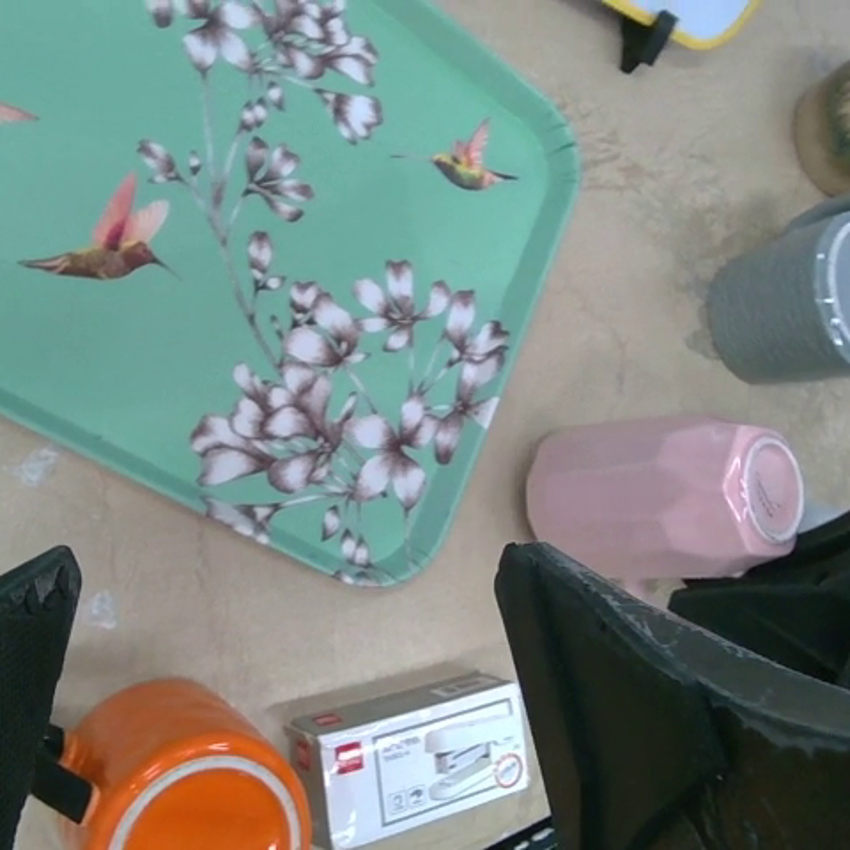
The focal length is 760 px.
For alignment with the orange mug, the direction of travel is left.
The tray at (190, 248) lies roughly 9.9 in from the fingertips.
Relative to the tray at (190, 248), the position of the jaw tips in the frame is lower.
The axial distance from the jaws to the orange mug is 0.2 in.
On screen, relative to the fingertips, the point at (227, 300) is higher.
